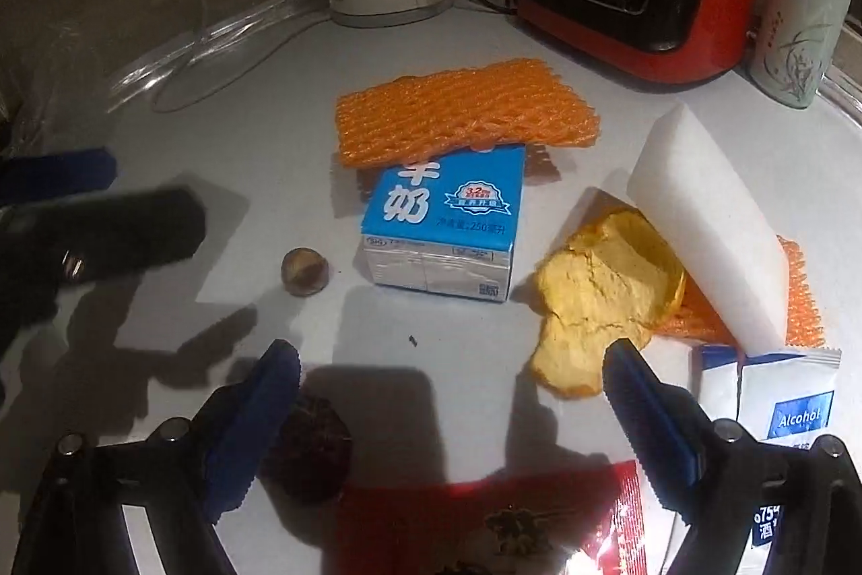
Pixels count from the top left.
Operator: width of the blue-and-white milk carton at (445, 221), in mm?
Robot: About 65 millimeters.
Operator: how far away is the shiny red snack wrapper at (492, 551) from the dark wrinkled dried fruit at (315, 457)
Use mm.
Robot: About 75 millimeters.
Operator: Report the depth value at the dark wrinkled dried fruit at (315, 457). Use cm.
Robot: About 13.4 centimeters.
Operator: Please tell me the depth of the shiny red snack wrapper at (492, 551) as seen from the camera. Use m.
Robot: About 0.119 meters.
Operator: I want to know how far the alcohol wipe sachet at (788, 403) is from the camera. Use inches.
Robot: About 4.9 inches.
